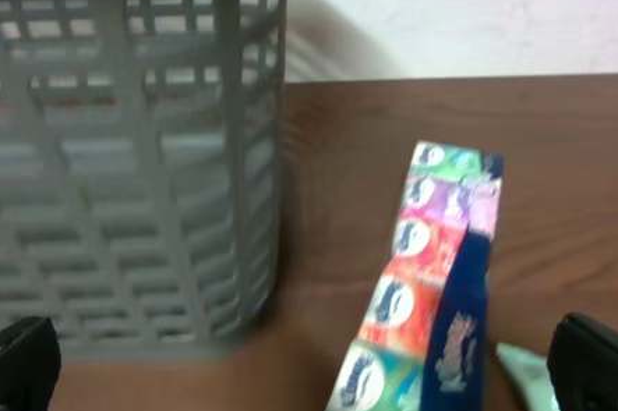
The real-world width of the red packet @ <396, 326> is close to 35mm.
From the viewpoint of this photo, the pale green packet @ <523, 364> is 265mm away.
